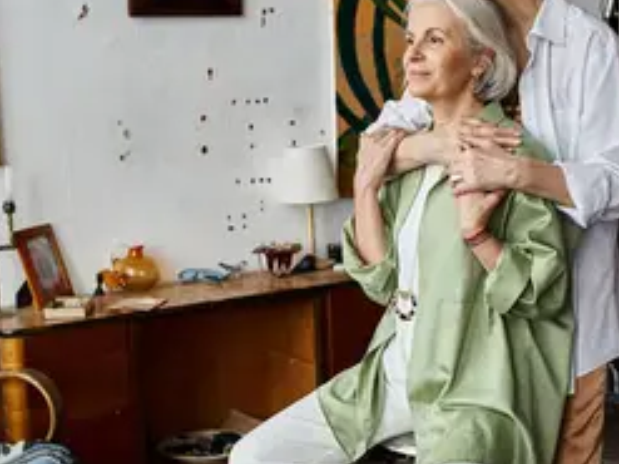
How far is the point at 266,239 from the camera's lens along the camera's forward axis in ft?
16.9

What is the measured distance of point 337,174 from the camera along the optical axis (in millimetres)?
5230

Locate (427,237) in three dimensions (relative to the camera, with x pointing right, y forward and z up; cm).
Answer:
(24, 292, -1)

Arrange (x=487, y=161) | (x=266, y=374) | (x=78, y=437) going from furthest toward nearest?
(x=266, y=374) → (x=78, y=437) → (x=487, y=161)

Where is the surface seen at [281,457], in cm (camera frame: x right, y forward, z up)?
(-6, 303, -48)

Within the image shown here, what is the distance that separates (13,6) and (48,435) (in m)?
1.35

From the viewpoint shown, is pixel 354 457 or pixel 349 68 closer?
pixel 354 457

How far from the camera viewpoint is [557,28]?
2885 mm

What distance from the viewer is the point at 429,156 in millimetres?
2890

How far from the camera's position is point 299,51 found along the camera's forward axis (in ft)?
16.9

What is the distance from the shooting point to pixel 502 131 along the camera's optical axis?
275 cm

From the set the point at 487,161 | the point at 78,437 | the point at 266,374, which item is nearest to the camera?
the point at 487,161

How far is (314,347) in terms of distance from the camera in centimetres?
488

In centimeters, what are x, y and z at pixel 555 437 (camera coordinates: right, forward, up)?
(50, 285, -42)

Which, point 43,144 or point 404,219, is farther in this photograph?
point 43,144

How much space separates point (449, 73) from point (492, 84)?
11cm

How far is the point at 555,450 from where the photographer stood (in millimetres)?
2880

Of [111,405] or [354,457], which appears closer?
[354,457]

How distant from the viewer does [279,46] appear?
201 inches

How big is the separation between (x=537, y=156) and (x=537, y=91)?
0.15 meters

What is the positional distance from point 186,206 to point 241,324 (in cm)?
50

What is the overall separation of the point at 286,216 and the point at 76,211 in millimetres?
823

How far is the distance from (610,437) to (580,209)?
279cm
